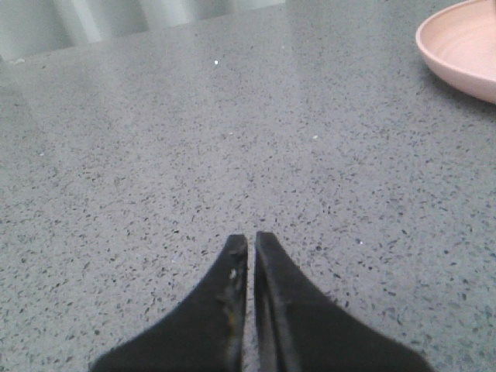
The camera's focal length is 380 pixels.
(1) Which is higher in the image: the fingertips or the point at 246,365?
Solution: the fingertips
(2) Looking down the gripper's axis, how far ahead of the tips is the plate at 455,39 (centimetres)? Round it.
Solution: 24 cm
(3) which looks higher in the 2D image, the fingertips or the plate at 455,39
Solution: the plate at 455,39
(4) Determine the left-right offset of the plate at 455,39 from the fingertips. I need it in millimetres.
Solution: right 176 mm
